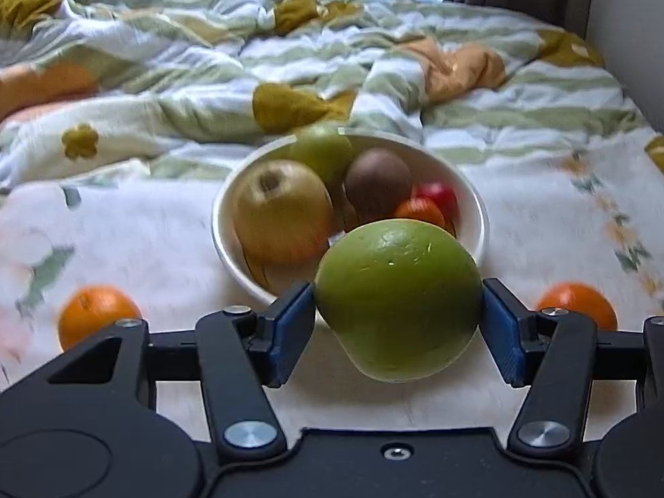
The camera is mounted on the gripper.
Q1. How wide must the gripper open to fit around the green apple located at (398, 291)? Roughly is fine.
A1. Approximately 4 cm

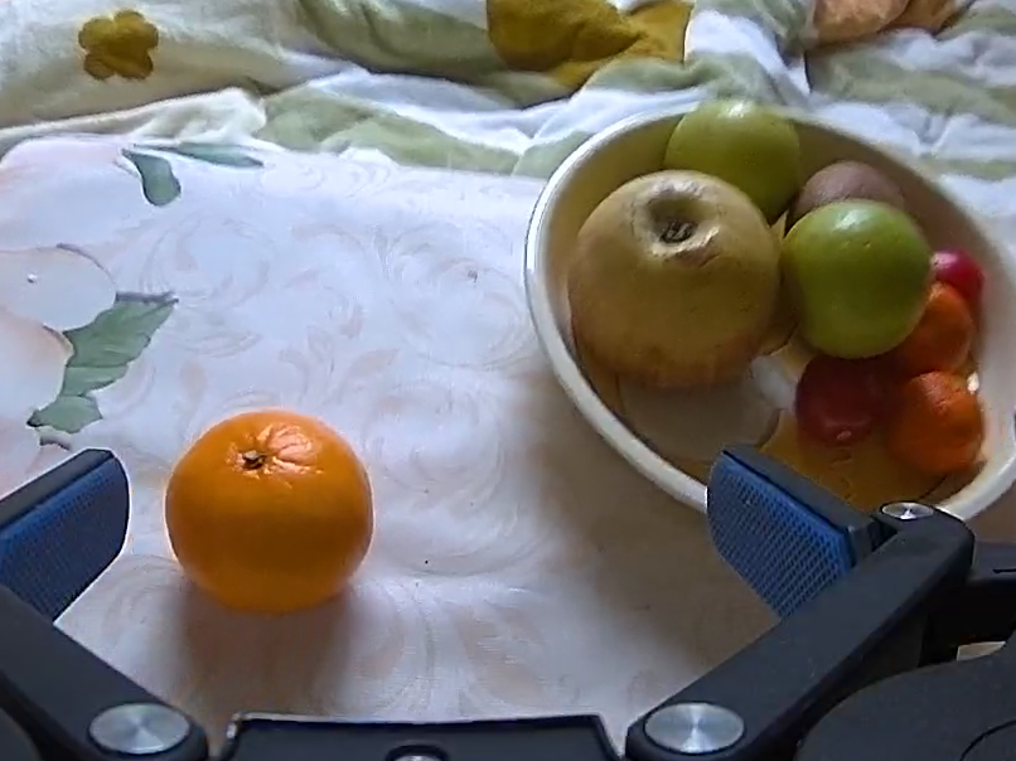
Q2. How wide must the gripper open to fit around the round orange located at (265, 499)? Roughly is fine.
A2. Approximately 6 cm

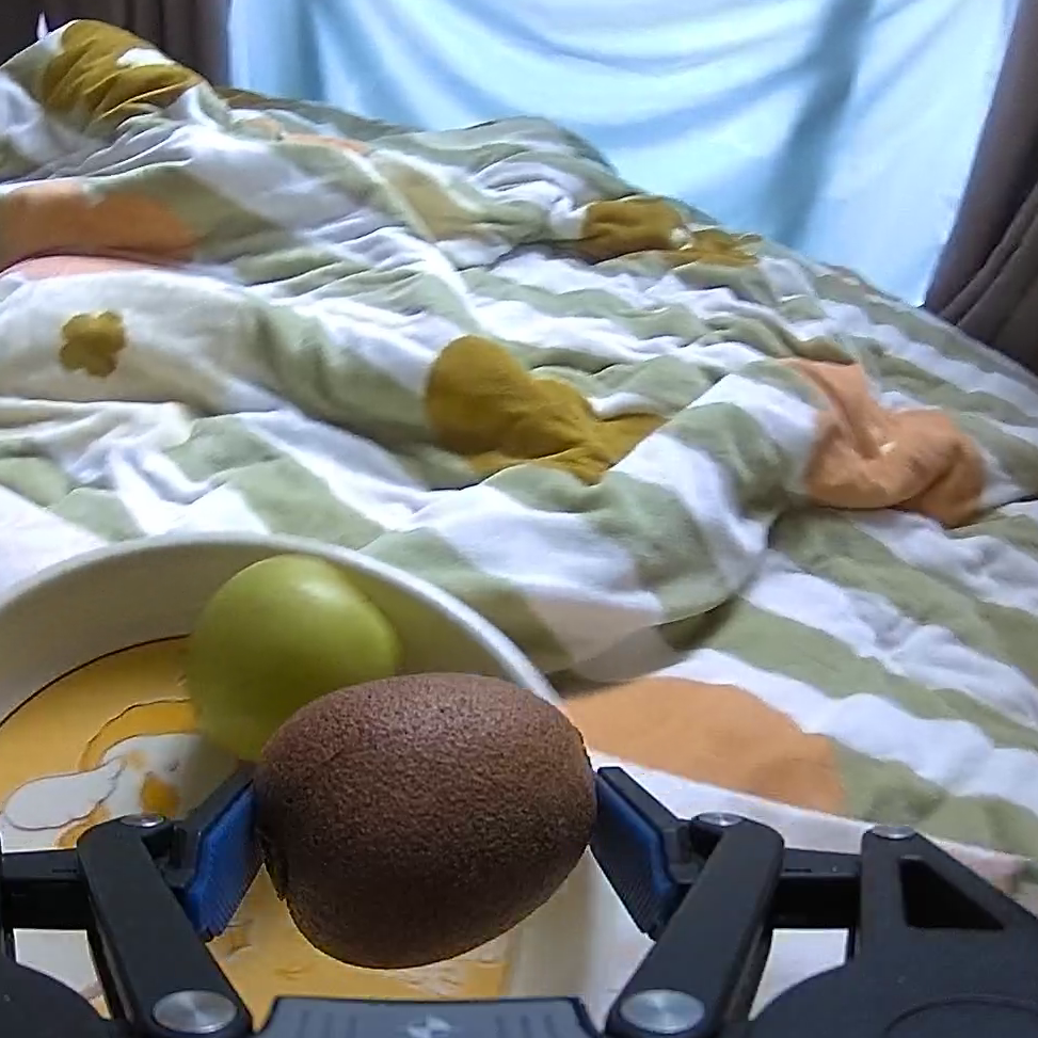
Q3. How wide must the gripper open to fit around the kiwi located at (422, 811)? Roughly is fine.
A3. Approximately 5 cm

